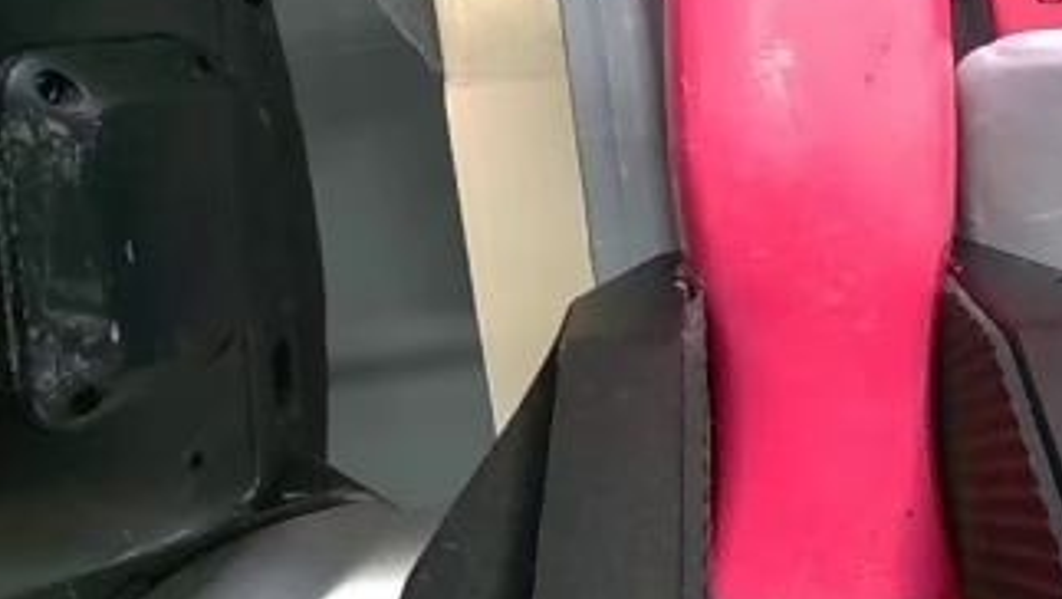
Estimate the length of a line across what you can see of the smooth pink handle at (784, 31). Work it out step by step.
True span ≈ 2.0 cm
Edge pixels: (669, 36), (949, 25)
Span in pixels = √((949 − 669)² + (36 − 25)²) = 280 px
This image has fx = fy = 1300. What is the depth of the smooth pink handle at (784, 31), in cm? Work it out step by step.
Depth = focal length × true span / span in pixels = 1300 × 2.0 / 280 = 9.3 cm
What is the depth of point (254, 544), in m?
0.274
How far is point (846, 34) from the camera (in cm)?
8.9
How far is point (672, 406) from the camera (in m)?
0.074
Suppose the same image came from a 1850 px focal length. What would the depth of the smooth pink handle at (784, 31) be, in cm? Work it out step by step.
Depth = focal length × true span / span in pixels = 1850 × 2.0 / 280 = 13.2 cm
